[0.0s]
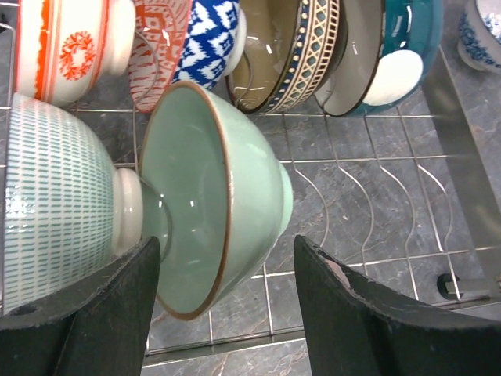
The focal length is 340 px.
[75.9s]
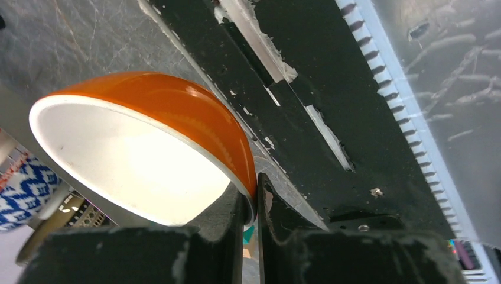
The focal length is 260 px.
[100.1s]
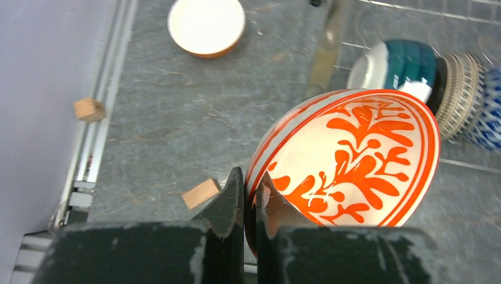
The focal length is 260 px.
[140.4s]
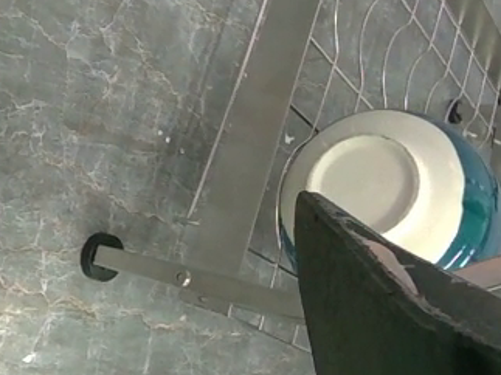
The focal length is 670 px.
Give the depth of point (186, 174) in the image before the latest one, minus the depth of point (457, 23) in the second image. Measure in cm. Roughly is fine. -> 27 cm
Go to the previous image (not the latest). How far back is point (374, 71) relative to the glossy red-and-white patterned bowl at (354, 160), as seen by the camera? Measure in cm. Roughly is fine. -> 12 cm
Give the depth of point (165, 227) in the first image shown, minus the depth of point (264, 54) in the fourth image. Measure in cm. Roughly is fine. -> -13 cm
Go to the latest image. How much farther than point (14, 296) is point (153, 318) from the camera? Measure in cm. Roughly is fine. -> 8 cm
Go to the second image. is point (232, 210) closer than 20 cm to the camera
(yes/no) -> yes
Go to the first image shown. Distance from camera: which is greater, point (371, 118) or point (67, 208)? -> point (371, 118)
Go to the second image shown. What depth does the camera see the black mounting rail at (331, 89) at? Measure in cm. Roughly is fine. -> 18 cm
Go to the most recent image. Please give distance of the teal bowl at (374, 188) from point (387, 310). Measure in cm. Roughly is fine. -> 25 cm
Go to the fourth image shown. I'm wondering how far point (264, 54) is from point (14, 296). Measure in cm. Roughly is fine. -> 16 cm
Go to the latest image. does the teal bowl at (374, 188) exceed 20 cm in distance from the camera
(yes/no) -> yes
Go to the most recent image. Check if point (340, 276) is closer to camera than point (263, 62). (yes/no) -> yes
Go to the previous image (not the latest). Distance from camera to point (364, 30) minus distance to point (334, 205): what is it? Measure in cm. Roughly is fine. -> 27 cm
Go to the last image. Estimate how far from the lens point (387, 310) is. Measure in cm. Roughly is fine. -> 10 cm
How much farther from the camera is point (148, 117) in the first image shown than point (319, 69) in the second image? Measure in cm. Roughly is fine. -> 11 cm
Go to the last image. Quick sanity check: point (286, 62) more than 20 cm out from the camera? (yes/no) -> yes
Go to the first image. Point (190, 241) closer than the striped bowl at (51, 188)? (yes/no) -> no
